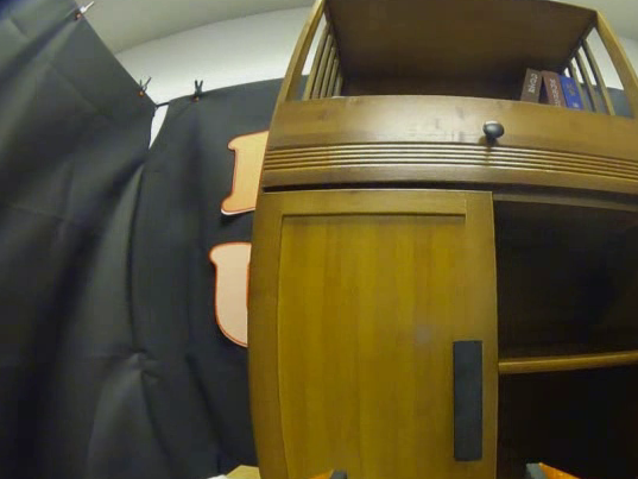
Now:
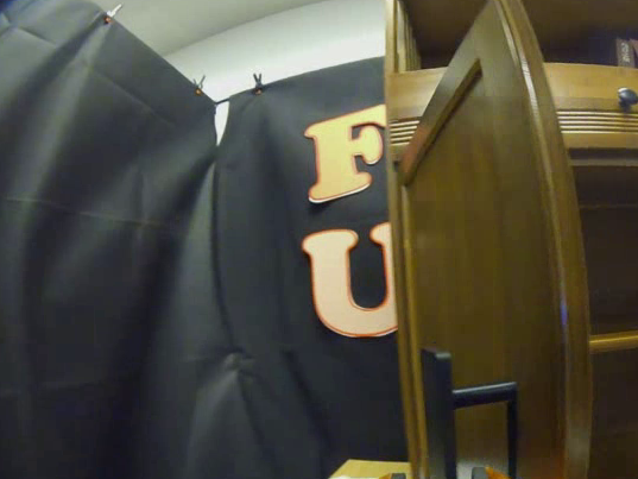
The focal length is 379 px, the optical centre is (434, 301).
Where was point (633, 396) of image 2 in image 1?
[509, 421]
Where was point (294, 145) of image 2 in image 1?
[217, 156]
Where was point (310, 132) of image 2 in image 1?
[233, 144]
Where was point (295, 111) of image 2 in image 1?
[224, 121]
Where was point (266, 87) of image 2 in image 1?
[204, 94]
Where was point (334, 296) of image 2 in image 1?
[233, 307]
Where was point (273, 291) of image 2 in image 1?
[180, 296]
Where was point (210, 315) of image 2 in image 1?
[119, 314]
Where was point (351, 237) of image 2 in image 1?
[254, 249]
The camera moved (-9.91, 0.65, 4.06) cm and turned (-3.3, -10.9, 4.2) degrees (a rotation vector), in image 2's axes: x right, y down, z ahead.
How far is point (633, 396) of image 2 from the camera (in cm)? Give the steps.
Match in image 1: (509, 421)
Lens distortion: too large to triangulate
Depth ≈ 73.0 cm
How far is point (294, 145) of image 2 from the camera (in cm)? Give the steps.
Match in image 1: (217, 156)
Lens distortion: too large to triangulate
Depth ≈ 102.2 cm
